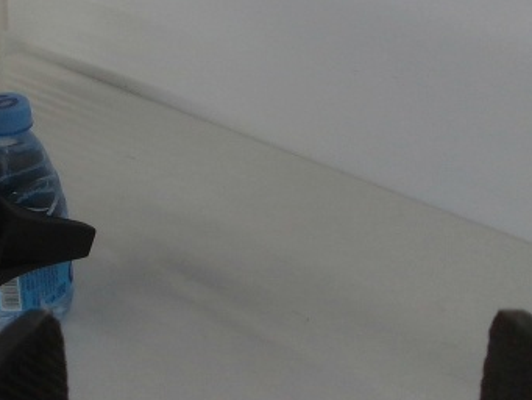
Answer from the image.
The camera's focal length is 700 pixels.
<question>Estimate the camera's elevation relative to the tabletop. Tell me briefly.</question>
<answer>The camera is 14.1 inches above the tabletop.</answer>
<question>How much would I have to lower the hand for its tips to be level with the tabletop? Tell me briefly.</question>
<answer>The tool tip's height over the tabletop is 10.7 inches.</answer>
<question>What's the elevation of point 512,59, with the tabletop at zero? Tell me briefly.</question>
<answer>Relative to the tabletop, the height of point 512,59 is 6.2 inches.</answer>
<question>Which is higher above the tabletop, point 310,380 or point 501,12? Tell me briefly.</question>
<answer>The one that's higher is point 501,12.</answer>
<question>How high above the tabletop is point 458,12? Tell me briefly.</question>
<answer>Point 458,12 is 7.3 inches above the tabletop.</answer>
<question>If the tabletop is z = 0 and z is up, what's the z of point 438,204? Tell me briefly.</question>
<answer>Measured up from the tabletop, point 438,204 is at 0.0 inches.</answer>
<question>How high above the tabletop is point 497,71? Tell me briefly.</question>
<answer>Point 497,71 is 5.7 inches above the tabletop.</answer>
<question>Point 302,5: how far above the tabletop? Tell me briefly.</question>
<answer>Measured up from the tabletop, point 302,5 is at 6.2 inches.</answer>
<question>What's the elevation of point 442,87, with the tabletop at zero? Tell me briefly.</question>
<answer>Measured up from the tabletop, point 442,87 is at 4.6 inches.</answer>
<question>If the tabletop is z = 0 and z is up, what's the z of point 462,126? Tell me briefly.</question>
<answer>Measured up from the tabletop, point 462,126 is at 3.4 inches.</answer>
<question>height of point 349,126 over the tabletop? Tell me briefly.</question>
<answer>Relative to the tabletop, the height of point 349,126 is 2.0 inches.</answer>
